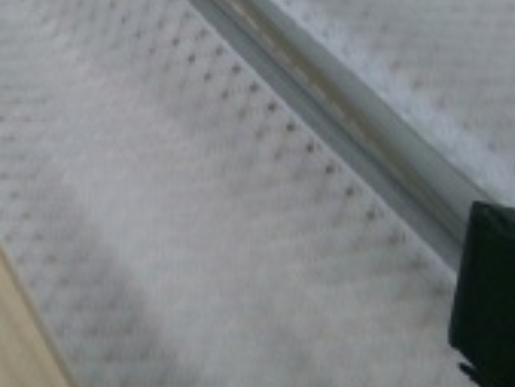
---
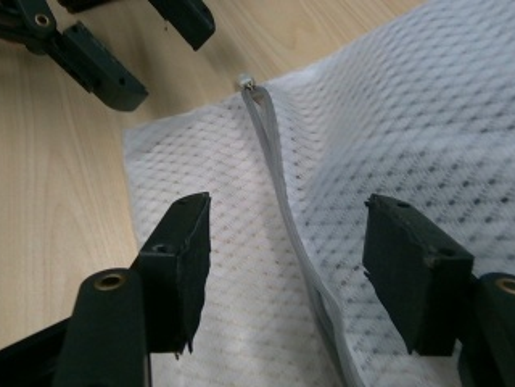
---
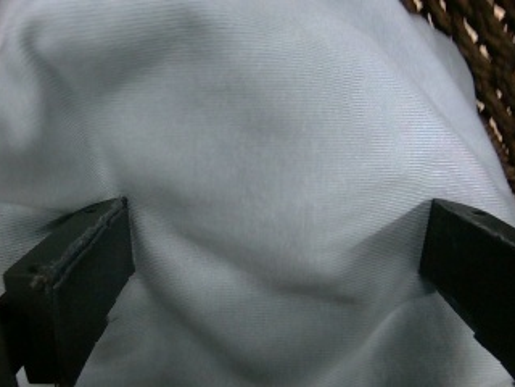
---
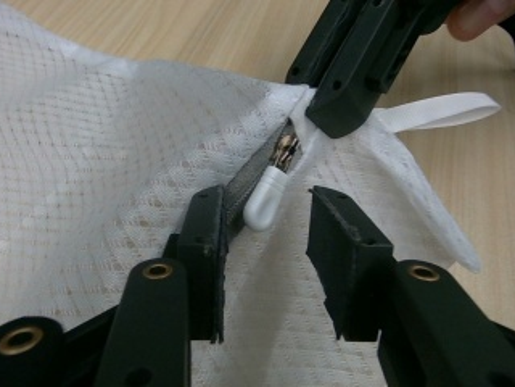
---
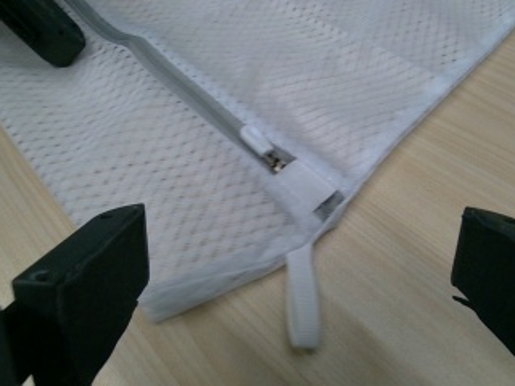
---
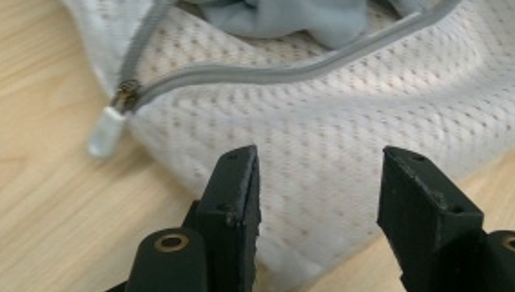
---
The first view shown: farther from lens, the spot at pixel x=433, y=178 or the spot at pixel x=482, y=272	the spot at pixel x=433, y=178
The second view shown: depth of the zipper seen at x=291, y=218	0.16 metres
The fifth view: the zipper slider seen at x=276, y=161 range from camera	0.17 metres
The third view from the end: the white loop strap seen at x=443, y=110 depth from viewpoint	0.14 metres
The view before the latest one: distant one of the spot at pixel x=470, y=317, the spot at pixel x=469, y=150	the spot at pixel x=469, y=150
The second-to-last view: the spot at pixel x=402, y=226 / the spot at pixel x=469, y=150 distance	0.06 metres
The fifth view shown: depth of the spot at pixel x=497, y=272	0.08 metres
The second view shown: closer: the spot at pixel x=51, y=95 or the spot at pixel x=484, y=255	the spot at pixel x=484, y=255
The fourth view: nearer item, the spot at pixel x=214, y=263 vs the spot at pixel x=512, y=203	the spot at pixel x=214, y=263
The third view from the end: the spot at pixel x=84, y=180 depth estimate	0.18 metres
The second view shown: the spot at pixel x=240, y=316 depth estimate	0.15 metres
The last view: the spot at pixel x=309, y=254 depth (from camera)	0.12 metres
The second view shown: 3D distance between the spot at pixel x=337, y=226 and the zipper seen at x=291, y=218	0.02 metres
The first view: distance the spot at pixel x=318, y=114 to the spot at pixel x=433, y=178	0.03 metres
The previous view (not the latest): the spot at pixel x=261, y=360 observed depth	0.12 metres
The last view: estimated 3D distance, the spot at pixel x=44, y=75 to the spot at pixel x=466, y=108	0.17 metres
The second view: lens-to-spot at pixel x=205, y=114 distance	0.21 metres
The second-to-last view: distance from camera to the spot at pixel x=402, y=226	0.15 metres
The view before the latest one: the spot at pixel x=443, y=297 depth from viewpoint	0.13 metres
